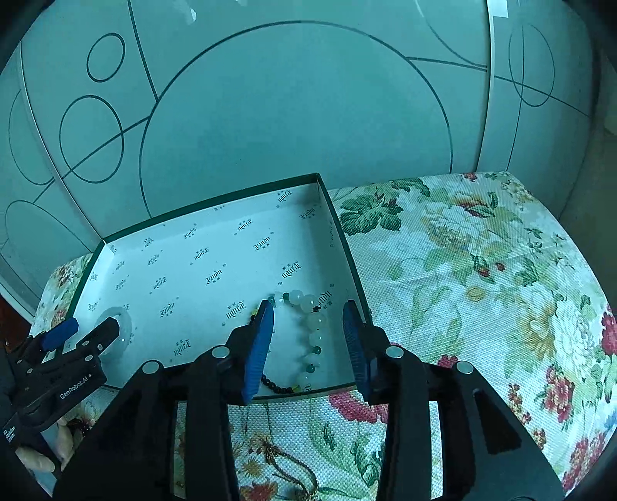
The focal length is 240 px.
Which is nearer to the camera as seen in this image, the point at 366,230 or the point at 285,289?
the point at 285,289

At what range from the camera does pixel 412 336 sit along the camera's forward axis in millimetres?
153

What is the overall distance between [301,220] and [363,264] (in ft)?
0.29

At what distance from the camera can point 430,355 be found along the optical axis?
13.9 centimetres

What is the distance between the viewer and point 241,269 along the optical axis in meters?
0.22

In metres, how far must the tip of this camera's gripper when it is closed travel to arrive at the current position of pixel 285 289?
0.07

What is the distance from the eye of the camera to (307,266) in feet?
0.69

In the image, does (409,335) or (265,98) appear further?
(265,98)

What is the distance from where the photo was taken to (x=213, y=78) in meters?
0.21

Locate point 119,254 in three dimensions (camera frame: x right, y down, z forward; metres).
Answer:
(-0.286, 0.009, 0.276)

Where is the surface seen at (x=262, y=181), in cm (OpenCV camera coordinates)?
(-6.4, -9.3, 31.6)

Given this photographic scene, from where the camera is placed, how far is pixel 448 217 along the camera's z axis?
0.751ft

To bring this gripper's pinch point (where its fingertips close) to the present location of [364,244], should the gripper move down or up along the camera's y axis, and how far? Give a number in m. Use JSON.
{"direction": "up", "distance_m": 0.040}

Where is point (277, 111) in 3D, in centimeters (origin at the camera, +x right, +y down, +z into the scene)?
(-3.8, -16.6, 25.1)

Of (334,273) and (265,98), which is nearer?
(334,273)

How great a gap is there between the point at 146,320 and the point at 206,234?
4.87 inches

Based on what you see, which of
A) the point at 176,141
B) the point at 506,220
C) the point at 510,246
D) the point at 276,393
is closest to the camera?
the point at 276,393

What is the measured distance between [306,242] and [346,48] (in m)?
0.23

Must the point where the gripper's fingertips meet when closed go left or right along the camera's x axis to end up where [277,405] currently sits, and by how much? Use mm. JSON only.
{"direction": "left", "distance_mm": 22}

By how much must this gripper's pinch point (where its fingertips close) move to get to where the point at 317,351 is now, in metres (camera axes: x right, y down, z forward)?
(0.005, 0.035, 0.025)

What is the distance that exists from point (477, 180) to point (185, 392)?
37.9 cm

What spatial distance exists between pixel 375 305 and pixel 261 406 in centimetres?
11.3

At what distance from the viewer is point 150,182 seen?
28.7cm

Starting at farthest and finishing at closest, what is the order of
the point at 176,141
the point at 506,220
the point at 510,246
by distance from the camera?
the point at 176,141 > the point at 506,220 > the point at 510,246

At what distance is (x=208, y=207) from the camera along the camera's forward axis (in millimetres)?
260

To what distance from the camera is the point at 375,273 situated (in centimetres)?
19.7
